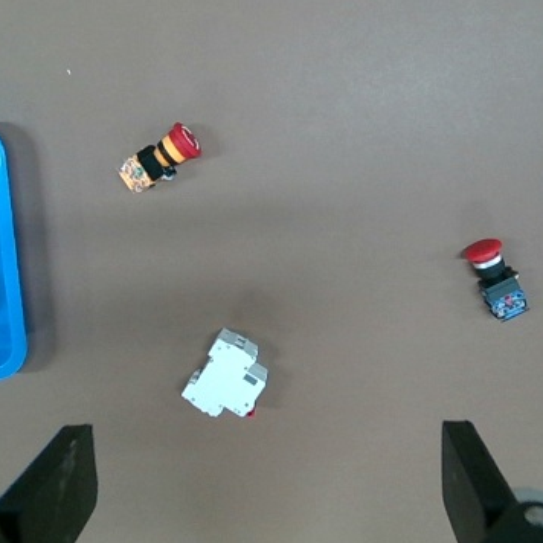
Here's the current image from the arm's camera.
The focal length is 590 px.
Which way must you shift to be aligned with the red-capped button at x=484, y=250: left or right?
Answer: Right.
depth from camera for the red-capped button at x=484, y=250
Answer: Roughly 57.2 centimeters.
